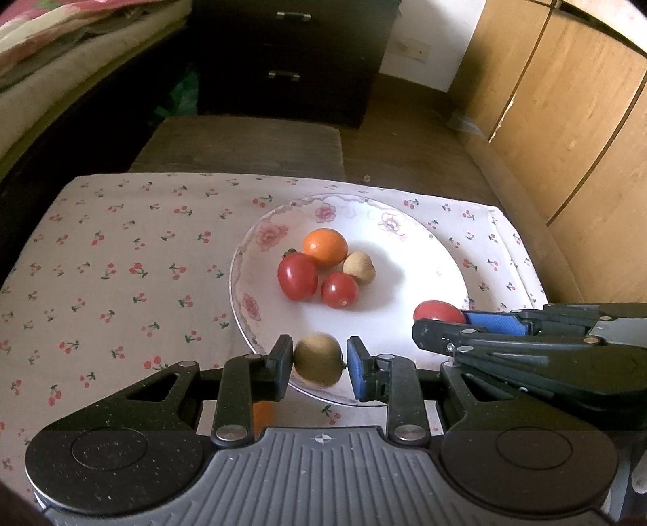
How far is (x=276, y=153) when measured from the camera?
0.37 m

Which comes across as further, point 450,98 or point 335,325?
point 450,98

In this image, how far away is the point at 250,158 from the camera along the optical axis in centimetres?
35.3

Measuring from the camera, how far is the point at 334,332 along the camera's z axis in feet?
0.74

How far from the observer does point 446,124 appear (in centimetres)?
116.8

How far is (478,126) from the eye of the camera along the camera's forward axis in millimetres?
965

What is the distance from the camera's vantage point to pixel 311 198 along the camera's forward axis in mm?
266

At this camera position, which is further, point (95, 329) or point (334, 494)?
point (95, 329)

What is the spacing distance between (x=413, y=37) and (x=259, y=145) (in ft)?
3.64

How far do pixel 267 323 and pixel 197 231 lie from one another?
12.1 centimetres

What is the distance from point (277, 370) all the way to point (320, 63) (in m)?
0.91

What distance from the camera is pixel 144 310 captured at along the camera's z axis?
0.687 feet

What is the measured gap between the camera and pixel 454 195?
2.805 ft

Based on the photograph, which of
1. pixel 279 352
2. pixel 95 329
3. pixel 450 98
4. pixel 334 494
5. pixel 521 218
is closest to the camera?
pixel 334 494

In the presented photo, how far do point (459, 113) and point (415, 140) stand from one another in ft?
1.06

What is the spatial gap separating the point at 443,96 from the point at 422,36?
1.015ft

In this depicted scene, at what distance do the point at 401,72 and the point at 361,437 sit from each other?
1.42 meters

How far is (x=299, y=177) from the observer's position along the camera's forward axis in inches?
12.74

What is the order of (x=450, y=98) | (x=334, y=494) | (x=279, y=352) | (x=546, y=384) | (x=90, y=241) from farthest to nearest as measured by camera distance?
(x=450, y=98)
(x=90, y=241)
(x=279, y=352)
(x=546, y=384)
(x=334, y=494)

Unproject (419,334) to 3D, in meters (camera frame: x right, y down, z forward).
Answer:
(0.059, 0.037, 0.175)

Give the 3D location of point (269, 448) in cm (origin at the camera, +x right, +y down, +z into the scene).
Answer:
(-1.1, 3.7, 5.6)

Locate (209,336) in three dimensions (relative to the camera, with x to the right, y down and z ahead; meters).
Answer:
(-0.084, 0.046, 0.211)
